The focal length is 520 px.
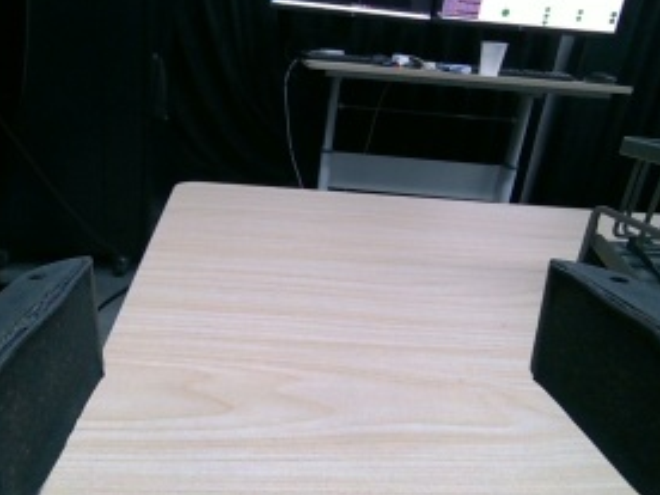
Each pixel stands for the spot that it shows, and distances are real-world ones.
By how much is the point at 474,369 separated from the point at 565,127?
2543 millimetres

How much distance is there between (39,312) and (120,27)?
5.217 feet

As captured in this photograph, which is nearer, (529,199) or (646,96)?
(646,96)

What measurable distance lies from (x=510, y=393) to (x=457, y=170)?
6.678 ft

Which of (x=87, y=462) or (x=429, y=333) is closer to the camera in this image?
(x=87, y=462)

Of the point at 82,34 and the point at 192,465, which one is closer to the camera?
the point at 192,465

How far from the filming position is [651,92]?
234.9 centimetres

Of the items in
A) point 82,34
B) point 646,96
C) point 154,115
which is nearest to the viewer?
point 82,34

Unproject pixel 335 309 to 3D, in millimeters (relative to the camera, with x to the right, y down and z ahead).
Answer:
(3, 36, 298)

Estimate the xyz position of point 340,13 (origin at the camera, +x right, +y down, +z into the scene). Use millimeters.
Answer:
(35, -869, 1956)

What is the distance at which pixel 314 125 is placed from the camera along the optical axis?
2.27m

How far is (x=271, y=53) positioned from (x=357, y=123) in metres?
0.47

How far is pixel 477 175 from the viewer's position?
7.285 ft

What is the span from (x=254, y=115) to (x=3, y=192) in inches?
42.20

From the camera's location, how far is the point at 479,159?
2.40 metres

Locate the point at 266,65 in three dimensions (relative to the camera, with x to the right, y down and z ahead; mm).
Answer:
(-272, -767, 2191)

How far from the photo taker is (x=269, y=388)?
22.0cm

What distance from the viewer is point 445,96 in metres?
2.28

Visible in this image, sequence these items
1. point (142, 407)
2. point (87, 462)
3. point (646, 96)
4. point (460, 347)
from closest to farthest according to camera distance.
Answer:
1. point (87, 462)
2. point (142, 407)
3. point (460, 347)
4. point (646, 96)

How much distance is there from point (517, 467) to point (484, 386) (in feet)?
0.17

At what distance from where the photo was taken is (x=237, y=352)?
0.24 meters

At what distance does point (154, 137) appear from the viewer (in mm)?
1604

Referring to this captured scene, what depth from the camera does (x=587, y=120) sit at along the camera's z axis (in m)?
2.44
